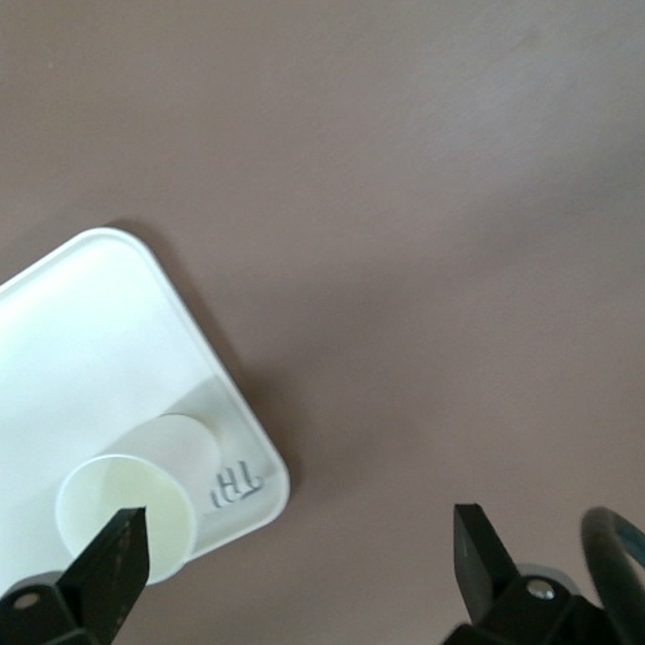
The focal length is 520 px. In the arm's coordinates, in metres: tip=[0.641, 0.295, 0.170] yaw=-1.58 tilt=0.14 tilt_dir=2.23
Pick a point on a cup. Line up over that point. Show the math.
Cup: pixel (160, 466)
Spot straight below the gripper: (344, 365)
Error right in the picture ≈ -0.090 m
Error up in the picture ≈ -0.035 m
Picture right, in the arm's axes = (cos(yaw), sin(yaw)) = (cos(-1.58), sin(-1.58)) = (-0.009, -1.000)
Picture up, in the arm's axes = (-sin(yaw), cos(yaw)) = (1.000, -0.009)
Move = error right * picture right + error up * picture up = -0.090 * (-0.009, -1.000) + (-0.035) * (1.000, -0.009) = (-0.034, 0.090) m
Target = tip + move = (0.641, 0.295) + (-0.034, 0.090) = (0.607, 0.385) m
Length of the move = sqrt((-0.034)^2 + 0.090^2) = 0.096 m
Lined up before moving (within 0.02 m)? 0.096 >= 0.02, so no
